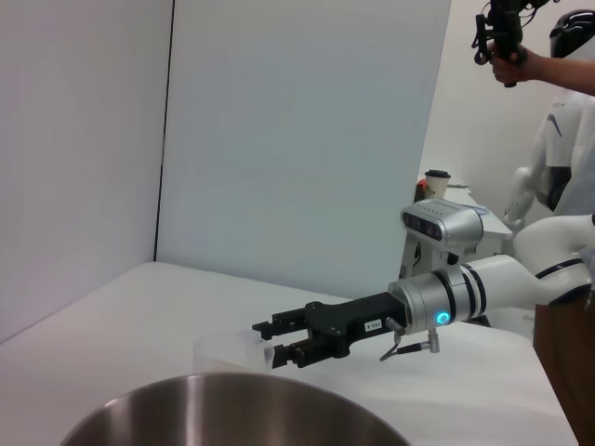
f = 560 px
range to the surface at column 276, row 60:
83.1cm
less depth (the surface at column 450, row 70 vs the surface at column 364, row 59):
the surface at column 364, row 59
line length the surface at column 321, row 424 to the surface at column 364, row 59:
55.4cm
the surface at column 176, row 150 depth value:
89.7cm
